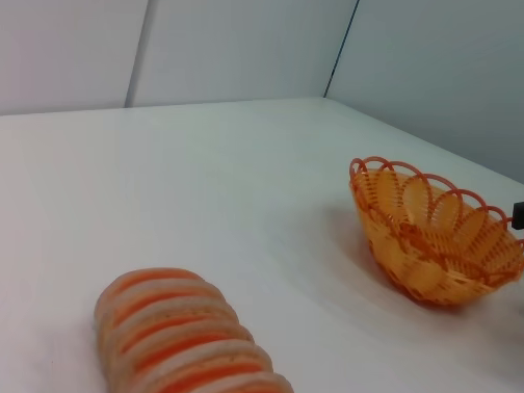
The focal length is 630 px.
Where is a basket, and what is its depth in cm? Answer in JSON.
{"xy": [468, 247], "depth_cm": 49.0}
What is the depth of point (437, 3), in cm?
87.3
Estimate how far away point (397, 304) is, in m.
0.415
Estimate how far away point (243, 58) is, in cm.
74.3
